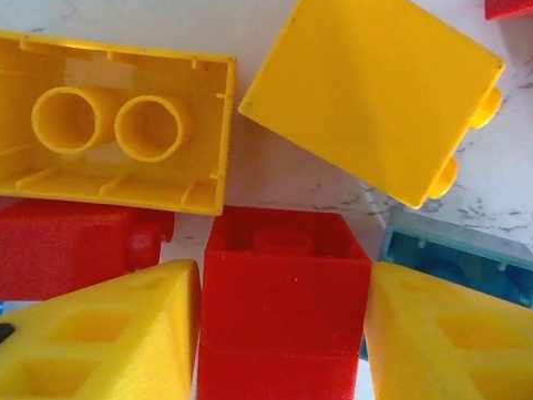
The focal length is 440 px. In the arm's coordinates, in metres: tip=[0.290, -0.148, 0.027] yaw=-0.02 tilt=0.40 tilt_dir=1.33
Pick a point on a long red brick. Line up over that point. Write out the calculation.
Long red brick: pixel (24, 248)
Going straight down, the gripper lands at: (282, 283)
Offset right in the image ≈ -0.049 m
Offset up in the image ≈ 0.013 m
Image right, in the arm's axes = (cos(yaw), sin(yaw)) = (cos(-0.02), sin(-0.02)) = (1.000, -0.020)
Image up, in the arm's axes = (-sin(yaw), cos(yaw)) = (0.020, 1.000)
Move = offset right · image right + offset up · image up = -0.049 · (1.000, -0.020) + 0.013 · (0.020, 1.000) = (-0.049, 0.014) m
Goal = tip + move = (0.290, -0.148) + (-0.049, 0.014) = (0.241, -0.134) m
Length of the move = √((-0.049)² + 0.014²) = 0.051 m
Lined up before moving (within 0.02 m)? 0.051 ≥ 0.02, so no
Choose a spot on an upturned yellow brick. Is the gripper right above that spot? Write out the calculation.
Upturned yellow brick: pixel (102, 120)
Going straight down, the gripper lands at: (282, 283)
Offset right in the image ≈ -0.036 m
Offset up in the image ≈ 0.036 m
Image right, in the arm's axes = (cos(yaw), sin(yaw)) = (cos(-0.02), sin(-0.02)) = (1.000, -0.020)
Image up, in the arm's axes = (-sin(yaw), cos(yaw)) = (0.020, 1.000)
Move = offset right · image right + offset up · image up = -0.036 · (1.000, -0.020) + 0.036 · (0.020, 1.000) = (-0.035, 0.037) m
Goal = tip + move = (0.290, -0.148) + (-0.035, 0.037) = (0.255, -0.111) m
Length of the move = √((-0.035)² + 0.037²) = 0.051 m
Lined up (within 0.02 m)? 0.051 ≥ 0.02, so no
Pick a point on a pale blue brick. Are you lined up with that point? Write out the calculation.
Pale blue brick: pixel (468, 262)
Going straight down, the gripper lands at: (282, 283)
Offset right in the image ≈ 0.043 m
Offset up in the image ≈ 0.004 m
Image right, in the arm's axes = (cos(yaw), sin(yaw)) = (cos(-0.02), sin(-0.02)) = (1.000, -0.020)
Image up, in the arm's axes = (-sin(yaw), cos(yaw)) = (0.020, 1.000)
Move = offset right · image right + offset up · image up = 0.043 · (1.000, -0.020) + 0.004 · (0.020, 1.000) = (0.043, 0.003) m
Goal = tip + move = (0.290, -0.148) + (0.043, 0.003) = (0.333, -0.145) m
Length of the move = √(0.043² + 0.003²) = 0.043 m
Lined up (within 0.02 m)? 0.043 ≥ 0.02, so no
